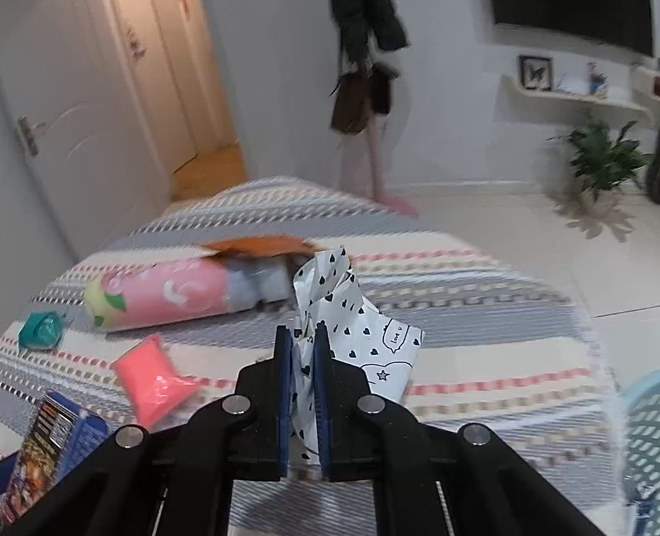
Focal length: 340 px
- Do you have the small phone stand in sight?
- No
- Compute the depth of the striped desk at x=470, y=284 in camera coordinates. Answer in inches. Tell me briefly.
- It's 9.9 inches away.
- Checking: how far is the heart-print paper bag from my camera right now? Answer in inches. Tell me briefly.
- It's roughly 6.2 inches from the lens.
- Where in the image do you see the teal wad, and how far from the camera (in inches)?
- x=41, y=331, 9.3 inches
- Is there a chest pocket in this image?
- No
